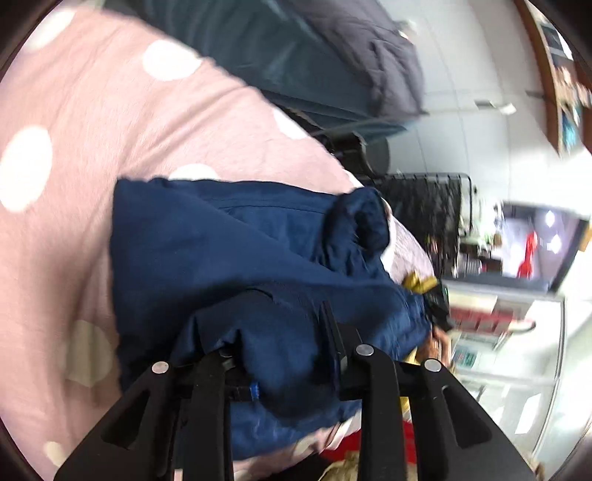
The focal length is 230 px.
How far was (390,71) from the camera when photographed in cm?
43.9

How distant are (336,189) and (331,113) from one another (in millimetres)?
453

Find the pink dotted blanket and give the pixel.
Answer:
(92, 123)

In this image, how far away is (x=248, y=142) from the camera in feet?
0.791

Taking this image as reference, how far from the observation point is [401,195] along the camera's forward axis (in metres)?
1.193

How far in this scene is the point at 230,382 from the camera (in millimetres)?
68

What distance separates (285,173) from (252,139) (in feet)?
0.205

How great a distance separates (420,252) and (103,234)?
831 mm

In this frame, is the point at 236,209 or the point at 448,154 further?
the point at 448,154

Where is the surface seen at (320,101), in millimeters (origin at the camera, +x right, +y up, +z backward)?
(80, 474, -620)

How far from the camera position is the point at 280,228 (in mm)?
261

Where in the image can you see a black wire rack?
(422, 208)

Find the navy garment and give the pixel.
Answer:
[237, 236]

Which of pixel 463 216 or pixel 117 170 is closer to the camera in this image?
pixel 117 170

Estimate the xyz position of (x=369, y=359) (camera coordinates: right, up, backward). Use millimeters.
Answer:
(27, -40, -73)

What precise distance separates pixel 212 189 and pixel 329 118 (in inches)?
27.90

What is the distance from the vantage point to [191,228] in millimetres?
156

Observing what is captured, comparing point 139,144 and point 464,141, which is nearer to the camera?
point 139,144

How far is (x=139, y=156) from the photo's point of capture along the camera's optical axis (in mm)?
155

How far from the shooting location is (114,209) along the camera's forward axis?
0.454 feet
